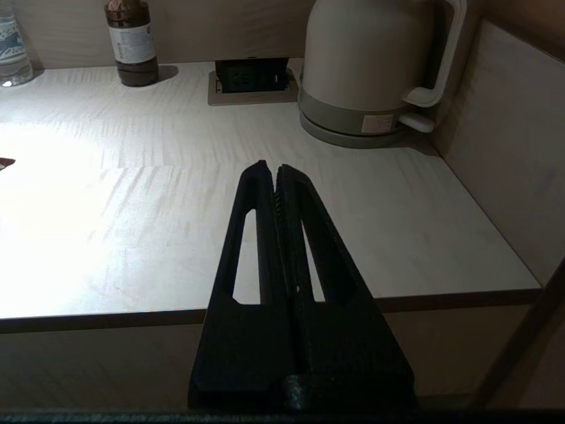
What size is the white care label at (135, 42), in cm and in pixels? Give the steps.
True size ≈ 5.9 cm
Edge pixels: (113, 47), (152, 40)
Apparent size = √((152 − 113)² + (47 − 40)²) = 40 px
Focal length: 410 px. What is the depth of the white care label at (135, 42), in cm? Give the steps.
Distance = focal length × true size ÷ apparent size = 410 × 5.9 ÷ 40 = 60.5 cm
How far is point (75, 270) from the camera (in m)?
0.356
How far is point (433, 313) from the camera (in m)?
0.333
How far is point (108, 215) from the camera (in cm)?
41.2
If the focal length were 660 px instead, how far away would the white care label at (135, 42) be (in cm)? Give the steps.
Distance = focal length × true size ÷ apparent size = 660 × 5.9 ÷ 40 = 97.4 cm
